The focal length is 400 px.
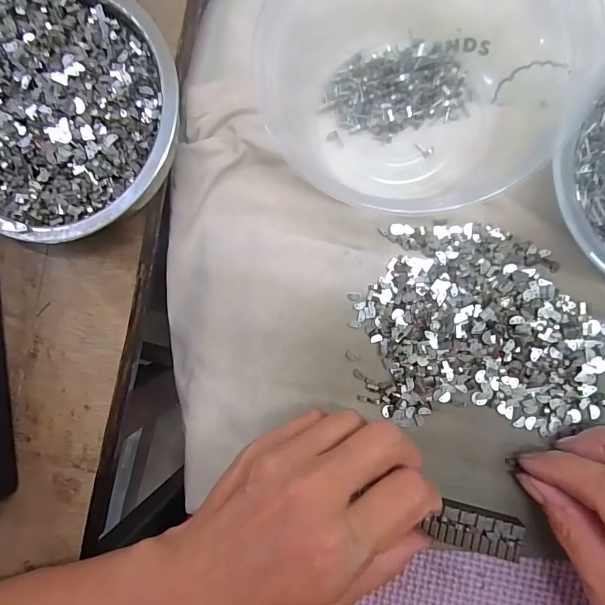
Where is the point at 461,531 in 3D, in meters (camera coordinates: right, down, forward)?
(0.077, 0.112, 0.200)

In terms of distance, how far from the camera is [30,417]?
21.2 cm

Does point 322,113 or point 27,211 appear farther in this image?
point 322,113

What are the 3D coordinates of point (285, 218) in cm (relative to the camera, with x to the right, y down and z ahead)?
(-1.0, -4.6, 22.2)

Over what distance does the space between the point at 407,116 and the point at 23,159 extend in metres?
0.196

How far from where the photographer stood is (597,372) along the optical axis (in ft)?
0.655

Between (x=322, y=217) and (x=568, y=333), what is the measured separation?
0.132 meters

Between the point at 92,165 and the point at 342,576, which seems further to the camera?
the point at 92,165

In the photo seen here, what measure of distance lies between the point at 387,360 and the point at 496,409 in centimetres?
5.8

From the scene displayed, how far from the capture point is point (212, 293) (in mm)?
237

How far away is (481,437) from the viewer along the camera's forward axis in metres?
0.209

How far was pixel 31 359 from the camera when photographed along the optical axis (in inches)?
8.40

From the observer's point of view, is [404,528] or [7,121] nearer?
[404,528]

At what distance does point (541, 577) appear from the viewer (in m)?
0.206

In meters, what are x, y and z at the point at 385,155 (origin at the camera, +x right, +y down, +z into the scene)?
(0.045, -0.081, 0.225)

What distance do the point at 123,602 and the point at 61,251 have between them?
169 mm

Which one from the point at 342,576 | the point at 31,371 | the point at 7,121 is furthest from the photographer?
the point at 31,371

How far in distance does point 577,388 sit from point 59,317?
26.7 cm

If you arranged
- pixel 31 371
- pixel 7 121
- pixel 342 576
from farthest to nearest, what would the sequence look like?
1. pixel 31 371
2. pixel 7 121
3. pixel 342 576

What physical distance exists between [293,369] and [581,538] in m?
0.144

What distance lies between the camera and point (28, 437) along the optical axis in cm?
21.1

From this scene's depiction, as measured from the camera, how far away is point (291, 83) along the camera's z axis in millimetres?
225

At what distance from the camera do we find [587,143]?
0.592 ft
